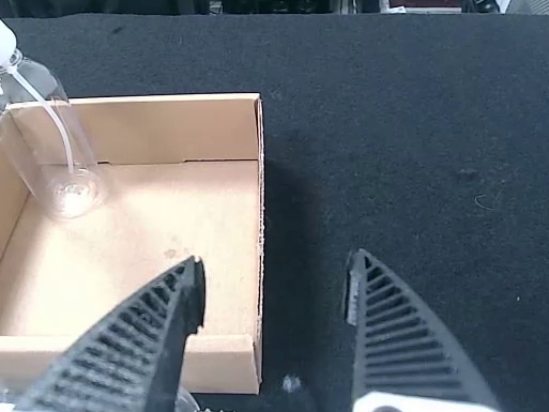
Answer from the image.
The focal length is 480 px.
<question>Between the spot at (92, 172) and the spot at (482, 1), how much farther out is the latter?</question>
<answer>Roughly 787 mm.</answer>
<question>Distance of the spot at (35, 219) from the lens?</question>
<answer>Roughly 269 mm.</answer>
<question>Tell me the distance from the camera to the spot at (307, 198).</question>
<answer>Roughly 275 mm.</answer>
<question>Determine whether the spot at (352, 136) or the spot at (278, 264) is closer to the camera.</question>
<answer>The spot at (278, 264).</answer>
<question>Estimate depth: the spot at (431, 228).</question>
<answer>Roughly 261 mm.</answer>
